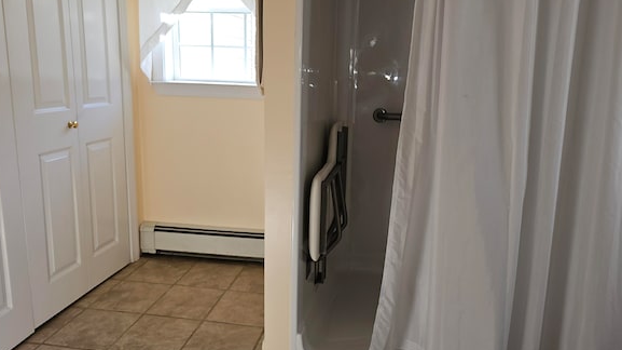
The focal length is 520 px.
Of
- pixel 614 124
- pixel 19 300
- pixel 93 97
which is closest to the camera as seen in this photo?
pixel 614 124

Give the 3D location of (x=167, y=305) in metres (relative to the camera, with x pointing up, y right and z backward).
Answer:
(-0.63, -0.70, -2.53)

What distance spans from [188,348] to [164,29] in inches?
64.7

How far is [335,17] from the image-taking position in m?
2.10

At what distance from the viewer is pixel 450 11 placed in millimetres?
1295

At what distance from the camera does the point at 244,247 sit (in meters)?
3.02

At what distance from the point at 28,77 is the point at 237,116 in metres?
1.09

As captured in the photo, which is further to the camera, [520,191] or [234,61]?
[234,61]

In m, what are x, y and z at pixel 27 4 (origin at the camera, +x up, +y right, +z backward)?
(0.69, -1.15, -2.11)

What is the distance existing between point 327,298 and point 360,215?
0.52 m

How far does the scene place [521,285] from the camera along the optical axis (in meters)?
1.44

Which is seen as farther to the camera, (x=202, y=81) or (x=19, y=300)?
(x=202, y=81)

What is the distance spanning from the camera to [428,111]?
1422 mm

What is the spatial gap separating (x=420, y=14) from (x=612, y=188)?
678 millimetres

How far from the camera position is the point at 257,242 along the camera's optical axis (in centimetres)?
300

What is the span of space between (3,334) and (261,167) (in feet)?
4.77

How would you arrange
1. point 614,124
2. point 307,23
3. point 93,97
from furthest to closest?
point 93,97 > point 307,23 > point 614,124

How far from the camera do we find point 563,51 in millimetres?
1286

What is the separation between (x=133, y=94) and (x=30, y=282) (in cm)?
120

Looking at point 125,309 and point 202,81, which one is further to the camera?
point 202,81

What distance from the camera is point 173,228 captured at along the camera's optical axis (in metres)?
3.09

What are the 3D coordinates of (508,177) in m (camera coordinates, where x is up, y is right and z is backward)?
(-0.01, 0.52, -1.35)

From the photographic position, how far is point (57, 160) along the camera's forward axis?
2.34 meters
